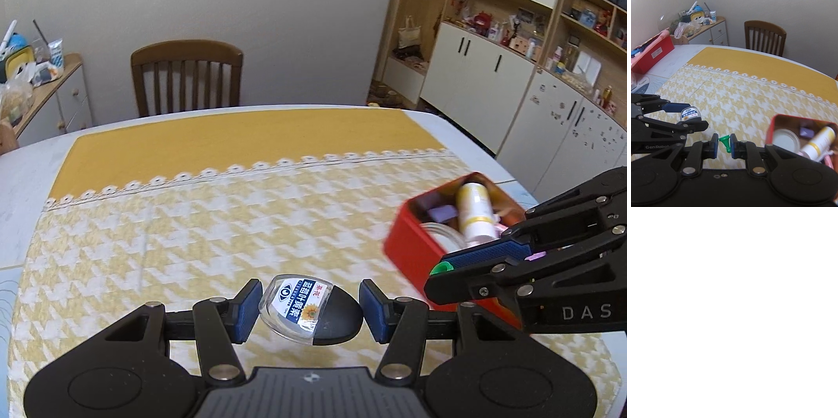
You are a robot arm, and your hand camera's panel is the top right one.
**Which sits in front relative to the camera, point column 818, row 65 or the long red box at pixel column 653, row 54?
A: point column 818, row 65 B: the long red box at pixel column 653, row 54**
B

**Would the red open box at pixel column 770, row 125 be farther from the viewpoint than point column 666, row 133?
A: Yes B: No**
A

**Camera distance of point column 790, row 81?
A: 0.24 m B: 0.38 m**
B

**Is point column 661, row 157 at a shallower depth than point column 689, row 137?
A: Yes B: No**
A

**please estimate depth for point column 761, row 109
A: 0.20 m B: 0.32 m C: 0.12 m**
B

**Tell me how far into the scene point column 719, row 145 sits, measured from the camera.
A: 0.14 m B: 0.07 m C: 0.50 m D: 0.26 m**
D

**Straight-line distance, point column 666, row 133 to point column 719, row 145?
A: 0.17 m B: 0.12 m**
A

